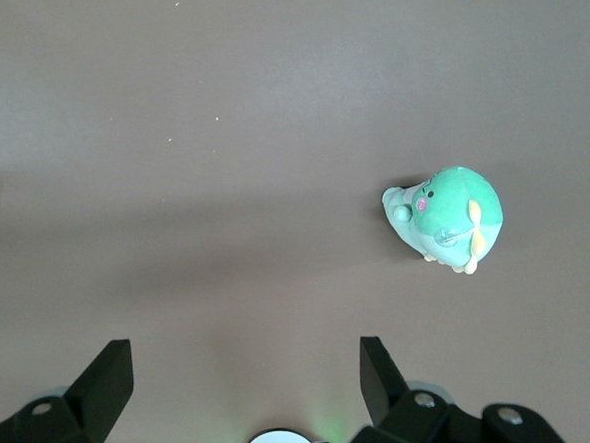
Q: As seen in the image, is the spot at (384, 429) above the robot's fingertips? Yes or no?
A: No.
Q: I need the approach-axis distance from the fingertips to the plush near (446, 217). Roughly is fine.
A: 30 cm.
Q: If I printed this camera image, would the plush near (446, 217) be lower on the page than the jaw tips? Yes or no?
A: No.
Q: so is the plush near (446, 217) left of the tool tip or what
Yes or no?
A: No.
